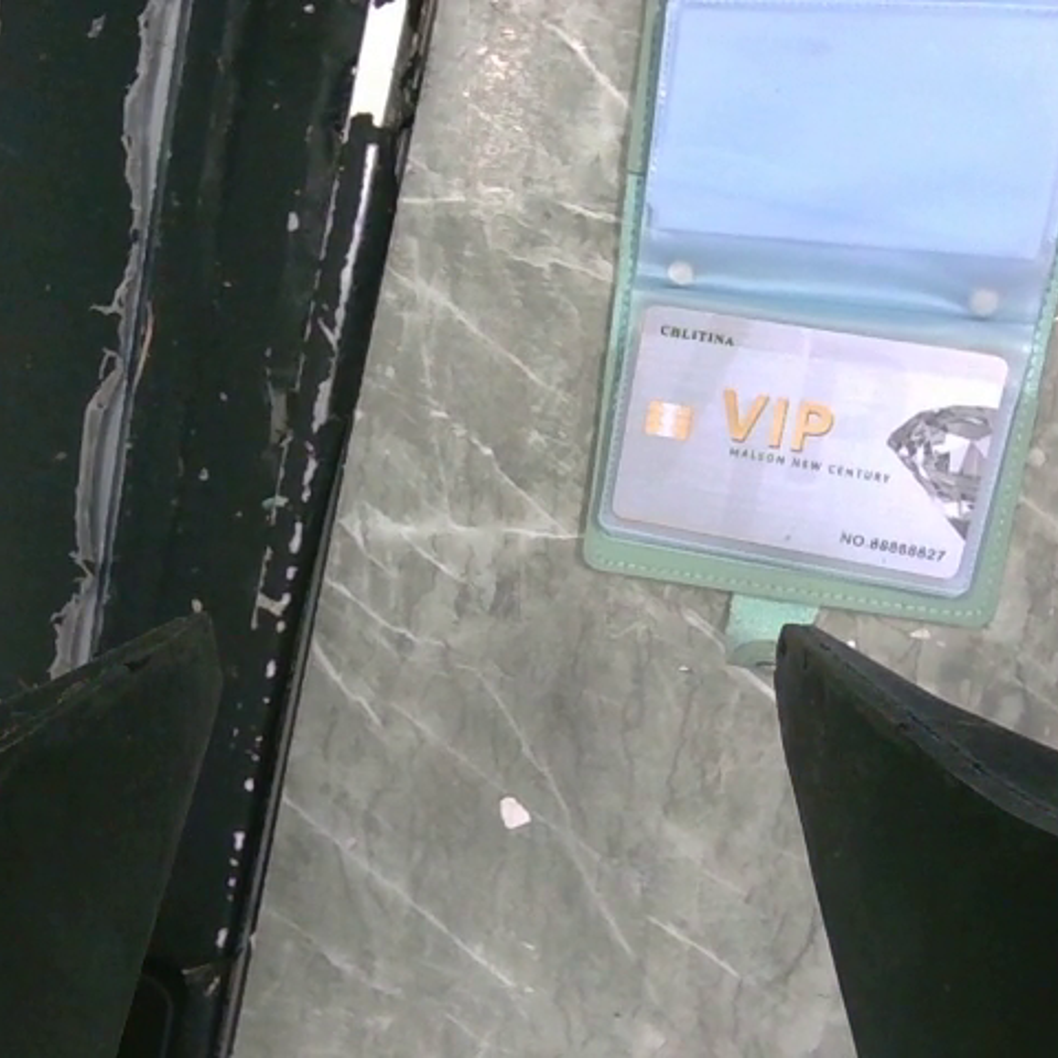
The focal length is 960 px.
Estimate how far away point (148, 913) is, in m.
0.125
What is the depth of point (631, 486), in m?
0.246
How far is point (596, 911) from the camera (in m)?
0.284
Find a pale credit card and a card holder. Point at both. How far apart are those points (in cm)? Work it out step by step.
Pale credit card: at (803, 439), depth ≈ 23.5 cm
Card holder: at (869, 131), depth ≈ 21.8 cm
Gap across the image ≈ 7.0 cm
Depth gap = 23.5 - 21.8 = 1.7 cm
Straight-line distance = √(gap across the image² + depth gap²) = √(7.0² + 1.7²) = 7.2 cm
